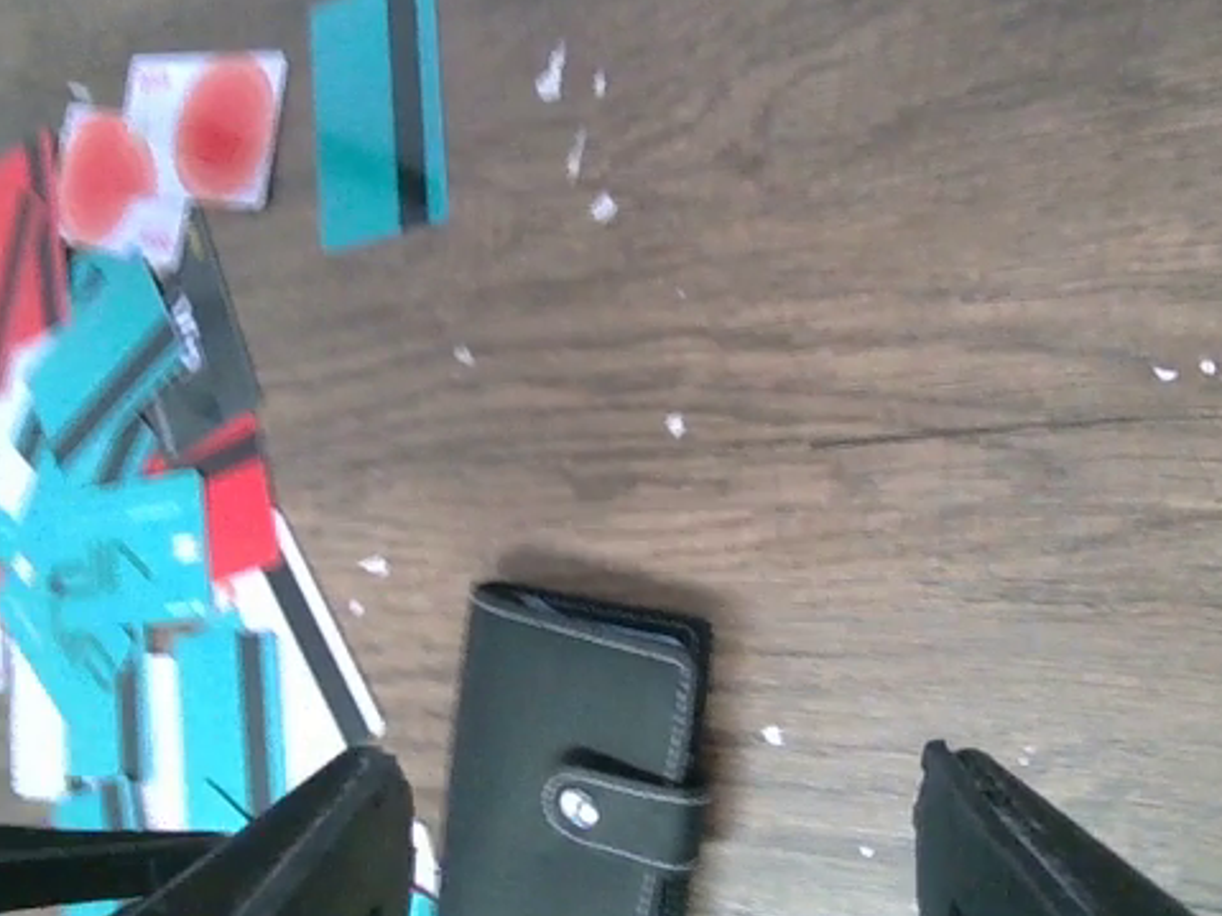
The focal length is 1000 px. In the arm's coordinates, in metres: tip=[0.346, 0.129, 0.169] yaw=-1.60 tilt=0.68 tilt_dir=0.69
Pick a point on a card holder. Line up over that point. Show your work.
Card holder: pixel (577, 792)
Spot straight below the gripper: (976, 627)
Gap right in the picture ~ -0.096 m
Gap up in the picture ~ -0.045 m
Picture right, in the arm's axes = (cos(yaw), sin(yaw)) = (cos(-1.60), sin(-1.60)) = (-0.029, -1.000)
Picture up, in the arm's axes = (-sin(yaw), cos(yaw)) = (1.000, -0.029)
Move = gap right * picture right + gap up * picture up = -0.096 * (-0.029, -1.000) + (-0.045) * (1.000, -0.029) = (-0.042, 0.097) m
Target = tip + move = (0.346, 0.129) + (-0.042, 0.097) = (0.304, 0.226) m
Length of the move = sqrt((-0.042)**2 + 0.097**2) = 0.106 m
Lined up before moving (within 0.02 m)? 0.106 >= 0.02, so no
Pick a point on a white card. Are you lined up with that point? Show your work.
White card: pixel (161, 80)
Spot straight below the gripper: (976, 627)
Gap right in the picture ~ -0.295 m
Gap up in the picture ~ 0.190 m
Picture right, in the arm's axes = (cos(yaw), sin(yaw)) = (cos(-1.60), sin(-1.60)) = (-0.029, -1.000)
Picture up, in the arm's axes = (-sin(yaw), cos(yaw)) = (1.000, -0.029)
Move = gap right * picture right + gap up * picture up = -0.295 * (-0.029, -1.000) + 0.190 * (1.000, -0.029) = (0.199, 0.289) m
Target = tip + move = (0.346, 0.129) + (0.199, 0.289) = (0.545, 0.418) m
Length of the move = sqrt(0.199**2 + 0.289**2) = 0.351 m
Lined up (within 0.02 m)? 0.351 >= 0.02, so no
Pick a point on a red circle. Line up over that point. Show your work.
Red circle: pixel (225, 128)
Spot straight below the gripper: (976, 627)
Gap right in the picture ~ -0.259 m
Gap up in the picture ~ 0.166 m
Picture right, in the arm's axes = (cos(yaw), sin(yaw)) = (cos(-1.60), sin(-1.60)) = (-0.029, -1.000)
Picture up, in the arm's axes = (-sin(yaw), cos(yaw)) = (1.000, -0.029)
Move = gap right * picture right + gap up * picture up = -0.259 * (-0.029, -1.000) + 0.166 * (1.000, -0.029) = (0.174, 0.254) m
Target = tip + move = (0.346, 0.129) + (0.174, 0.254) = (0.520, 0.383) m
Length of the move = sqrt(0.174**2 + 0.254**2) = 0.308 m
Lined up before moving (within 0.02 m)? 0.308 >= 0.02, so no
